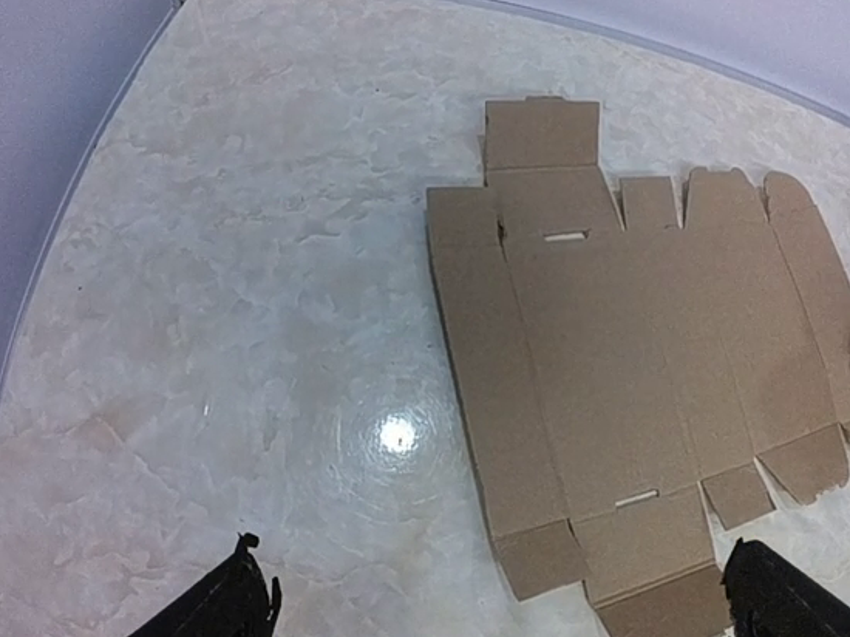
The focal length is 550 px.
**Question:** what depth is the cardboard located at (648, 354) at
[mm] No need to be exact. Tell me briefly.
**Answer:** Roughly 345 mm.

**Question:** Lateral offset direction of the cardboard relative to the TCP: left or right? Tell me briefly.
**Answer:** right

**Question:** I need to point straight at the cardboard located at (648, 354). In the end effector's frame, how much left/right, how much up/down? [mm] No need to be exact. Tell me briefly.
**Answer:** It's 103 mm right and 89 mm down.

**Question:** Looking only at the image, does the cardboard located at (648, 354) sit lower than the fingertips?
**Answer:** No.

